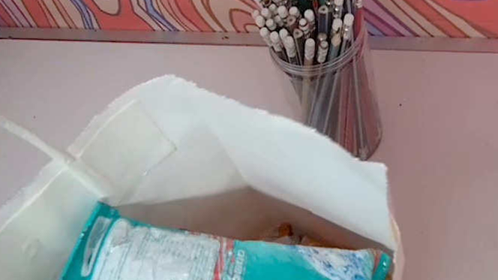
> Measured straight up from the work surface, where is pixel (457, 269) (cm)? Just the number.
0.0
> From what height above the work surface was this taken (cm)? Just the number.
44.1
